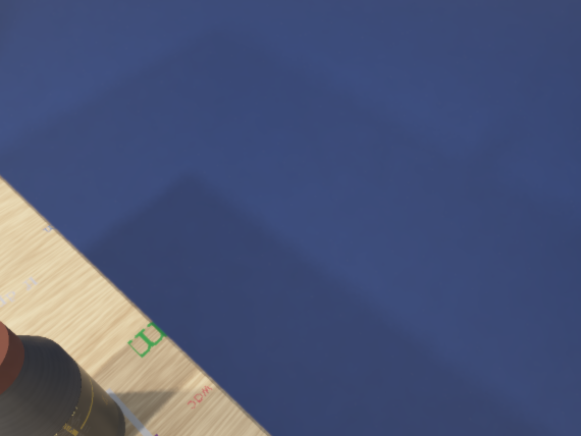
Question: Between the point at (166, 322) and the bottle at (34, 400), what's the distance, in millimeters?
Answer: About 1107 mm.

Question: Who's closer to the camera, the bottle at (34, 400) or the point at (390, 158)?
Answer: The bottle at (34, 400).

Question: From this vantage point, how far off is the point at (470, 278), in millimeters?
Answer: About 1350 mm.

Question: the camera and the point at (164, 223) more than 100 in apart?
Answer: No.

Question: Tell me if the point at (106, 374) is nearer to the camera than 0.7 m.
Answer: Yes.

